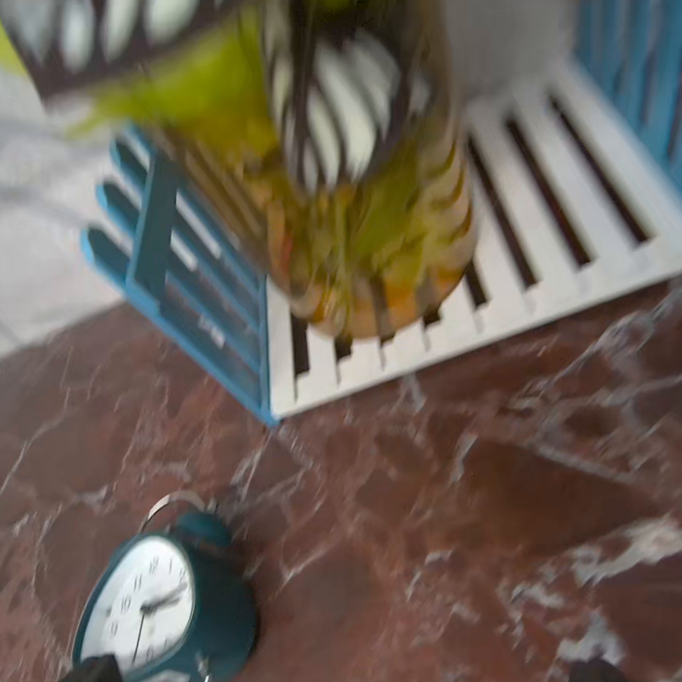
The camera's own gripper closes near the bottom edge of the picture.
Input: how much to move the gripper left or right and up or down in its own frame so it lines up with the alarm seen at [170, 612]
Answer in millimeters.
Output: Go 93 mm to the left and 119 mm down.
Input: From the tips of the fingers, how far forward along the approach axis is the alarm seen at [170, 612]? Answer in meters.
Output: About 0.120 m.
